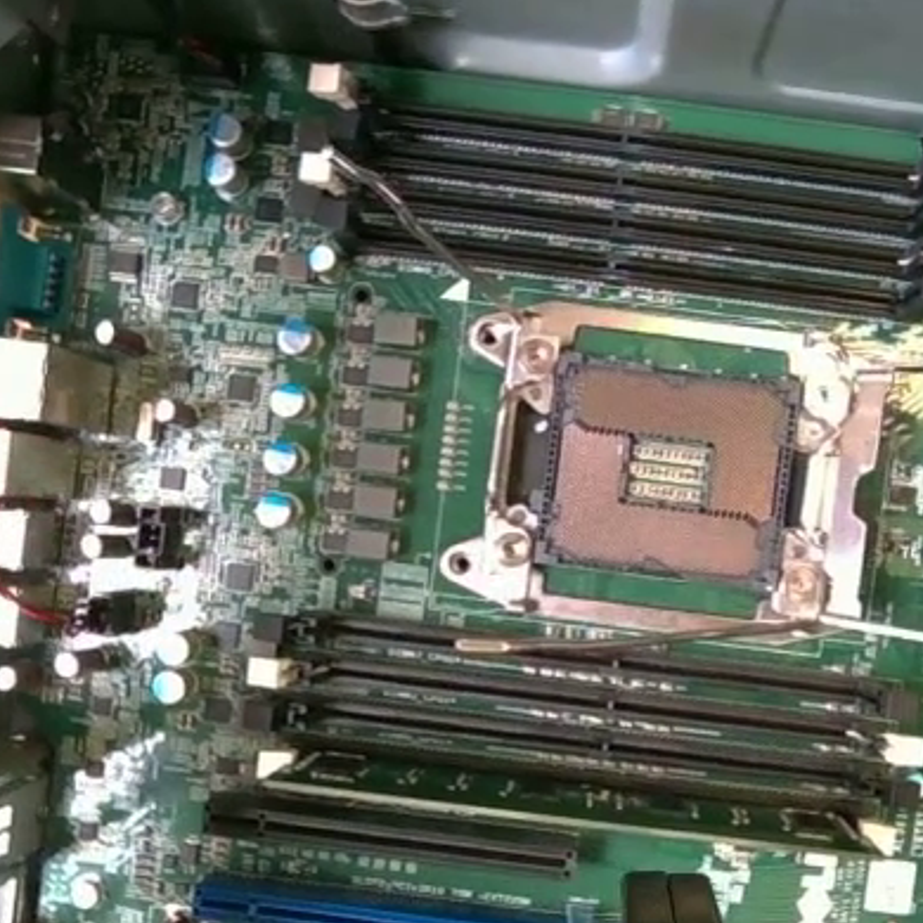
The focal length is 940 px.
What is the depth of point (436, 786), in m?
0.205
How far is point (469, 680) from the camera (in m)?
0.228
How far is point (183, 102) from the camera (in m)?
0.227
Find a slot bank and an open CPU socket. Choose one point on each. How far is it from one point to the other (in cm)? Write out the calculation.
Slot bank: pixel (576, 685), depth ≈ 22.8 cm
Open CPU socket: pixel (656, 462), depth ≈ 22.8 cm
Difference in the image plane ≈ 5.8 cm
Depth difference = 22.8 − 22.8 = 0.0 cm
Distance = √(difference in the image plane² + depth difference²) = √(5.8² + 0.0²) = 5.8 cm
